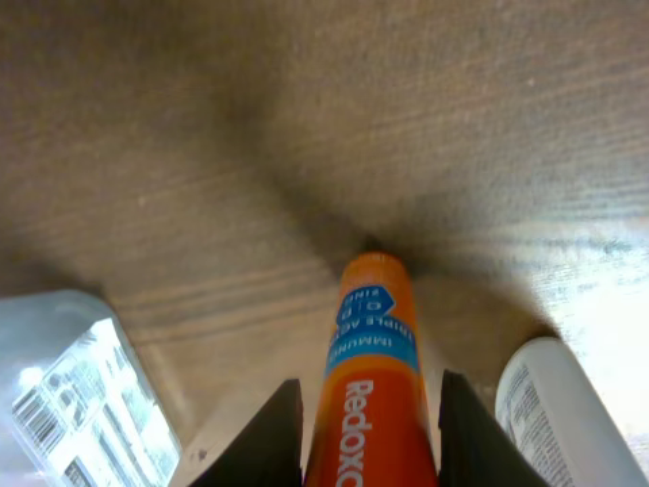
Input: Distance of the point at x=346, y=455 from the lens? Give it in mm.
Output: About 80 mm
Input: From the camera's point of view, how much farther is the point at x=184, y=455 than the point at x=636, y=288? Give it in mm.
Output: About 73 mm
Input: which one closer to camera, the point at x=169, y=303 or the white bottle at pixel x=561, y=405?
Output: The white bottle at pixel x=561, y=405
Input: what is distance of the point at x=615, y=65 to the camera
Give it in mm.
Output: About 140 mm
